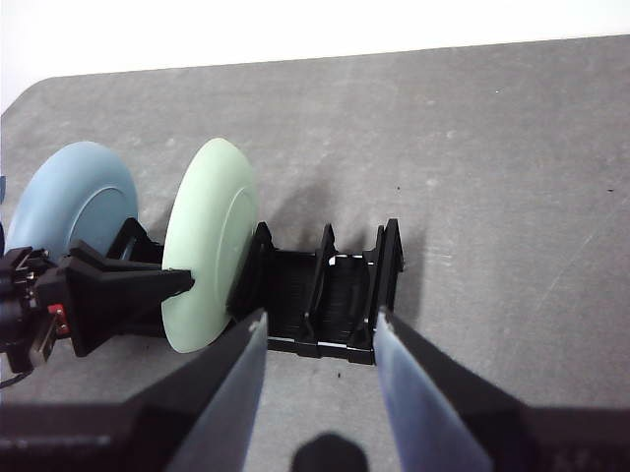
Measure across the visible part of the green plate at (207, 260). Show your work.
Actual size ~ 17.7 cm
Edges: (177, 351), (233, 146)
Size in pixels = sqrt((233 - 177)**2 + (351 - 146)**2) = 213 px
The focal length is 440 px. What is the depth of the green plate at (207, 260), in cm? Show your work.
Distance from the camera = focal length * actual size / size in pixels = 440 * 17.7 / 213 = 36.6 cm
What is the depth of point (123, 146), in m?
0.728
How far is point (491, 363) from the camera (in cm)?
40.3
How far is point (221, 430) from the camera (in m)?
0.087
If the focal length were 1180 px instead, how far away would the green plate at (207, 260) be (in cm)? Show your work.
Distance from the camera = focal length * actual size / size in pixels = 1180 * 17.7 / 213 = 98.1 cm
